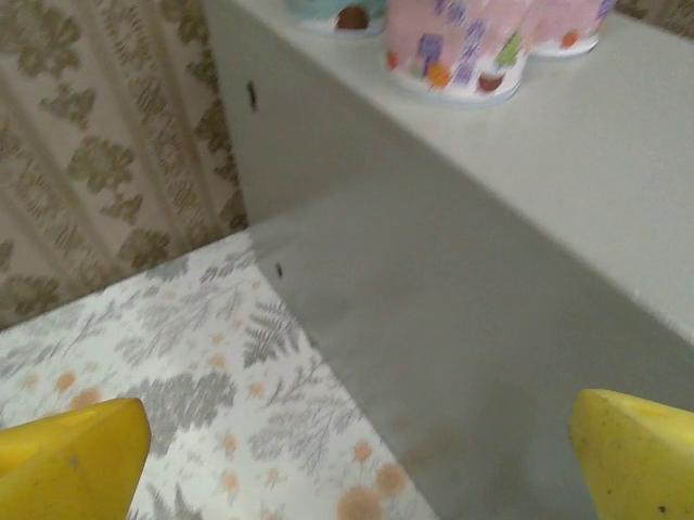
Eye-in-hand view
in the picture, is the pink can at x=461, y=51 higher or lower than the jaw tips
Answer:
Higher
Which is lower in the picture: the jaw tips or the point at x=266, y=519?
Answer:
The point at x=266, y=519
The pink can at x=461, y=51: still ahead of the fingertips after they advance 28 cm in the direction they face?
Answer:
No
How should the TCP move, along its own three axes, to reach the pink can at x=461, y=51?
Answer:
Right by 4.5 cm, then up by 7.4 cm, then forward by 13.3 cm
